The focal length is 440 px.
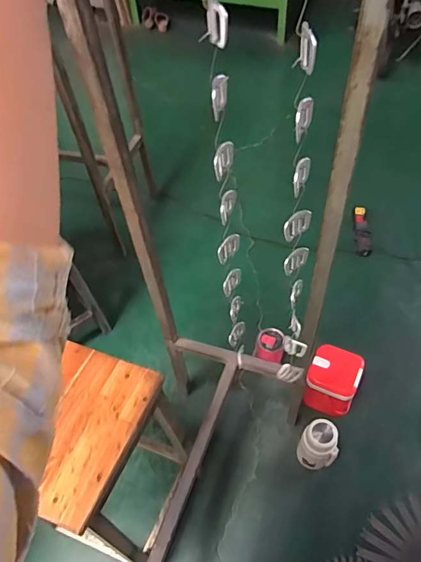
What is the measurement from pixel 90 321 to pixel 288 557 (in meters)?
1.008

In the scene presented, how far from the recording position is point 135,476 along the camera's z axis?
129.0 cm

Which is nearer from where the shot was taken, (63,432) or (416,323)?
(63,432)

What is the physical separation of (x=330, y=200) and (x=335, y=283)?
1012mm

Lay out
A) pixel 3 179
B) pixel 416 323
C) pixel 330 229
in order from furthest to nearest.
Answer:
pixel 416 323 → pixel 330 229 → pixel 3 179

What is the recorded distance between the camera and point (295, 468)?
130.3 centimetres

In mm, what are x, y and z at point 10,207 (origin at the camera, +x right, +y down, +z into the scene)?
(-100, -36, 238)

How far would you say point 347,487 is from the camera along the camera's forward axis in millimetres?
1218

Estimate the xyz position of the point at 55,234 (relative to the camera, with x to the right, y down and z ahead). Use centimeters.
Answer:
(-8.8, -2.5, 26.7)

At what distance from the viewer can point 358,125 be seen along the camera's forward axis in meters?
0.545

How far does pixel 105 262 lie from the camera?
1.822 m

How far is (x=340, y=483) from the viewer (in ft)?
4.049

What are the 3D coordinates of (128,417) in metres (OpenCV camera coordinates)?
(-0.144, 0.249, 0.782)

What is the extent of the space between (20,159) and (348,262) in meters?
1.473

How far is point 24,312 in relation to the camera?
237 millimetres

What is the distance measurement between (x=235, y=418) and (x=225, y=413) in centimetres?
4.3

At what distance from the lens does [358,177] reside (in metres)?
2.578

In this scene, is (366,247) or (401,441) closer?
(401,441)

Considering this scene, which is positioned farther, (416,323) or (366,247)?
(366,247)

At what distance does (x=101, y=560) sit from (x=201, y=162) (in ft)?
6.263

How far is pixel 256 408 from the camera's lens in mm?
1390

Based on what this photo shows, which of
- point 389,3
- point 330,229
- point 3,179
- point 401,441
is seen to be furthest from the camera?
point 401,441

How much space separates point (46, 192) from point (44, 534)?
1200 mm
